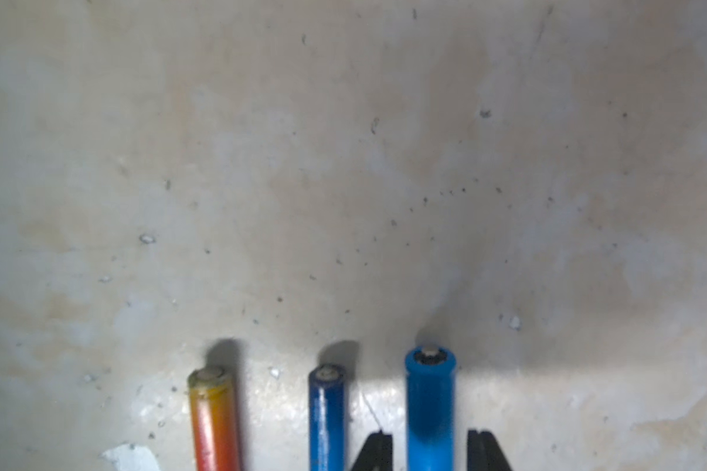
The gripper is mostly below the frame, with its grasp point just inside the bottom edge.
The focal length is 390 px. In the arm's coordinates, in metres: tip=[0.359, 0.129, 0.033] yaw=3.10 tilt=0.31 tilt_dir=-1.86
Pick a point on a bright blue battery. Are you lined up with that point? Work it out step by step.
Bright blue battery: pixel (430, 364)
Where the gripper would land: (411, 431)
Gap right in the picture: about 0.004 m
Gap up in the picture: about 0.017 m
Picture right, in the arm's axes = (cos(yaw), sin(yaw)) = (cos(3.10), sin(3.10)) = (-0.999, 0.042)
Picture up, in the arm's axes = (-sin(yaw), cos(yaw)) = (-0.042, -0.999)
Move = gap right * picture right + gap up * picture up = 0.004 * (-0.999, 0.042) + 0.017 * (-0.042, -0.999) = (-0.005, -0.017) m
Goal = tip + move = (0.359, 0.129) + (-0.005, -0.017) = (0.354, 0.112) m
Distance to move = sqrt((-0.005)^2 + (-0.017)^2) = 0.018 m
Lined up (within 0.02 m)? 0.018 < 0.02, so yes
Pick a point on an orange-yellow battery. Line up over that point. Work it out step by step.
Orange-yellow battery: pixel (208, 383)
Where the gripper would land: (411, 431)
Gap right in the picture: about -0.052 m
Gap up in the picture: about 0.014 m
Picture right, in the arm's axes = (cos(yaw), sin(yaw)) = (cos(3.10), sin(3.10)) = (-0.999, 0.042)
Picture up, in the arm's axes = (-sin(yaw), cos(yaw)) = (-0.042, -0.999)
Move = gap right * picture right + gap up * picture up = -0.052 * (-0.999, 0.042) + 0.014 * (-0.042, -0.999) = (0.051, -0.016) m
Goal = tip + move = (0.359, 0.129) + (0.051, -0.016) = (0.410, 0.113) m
Distance to move = sqrt(0.051^2 + (-0.016)^2) = 0.053 m
Lined up before moving (within 0.02 m)? 0.053 >= 0.02, so no
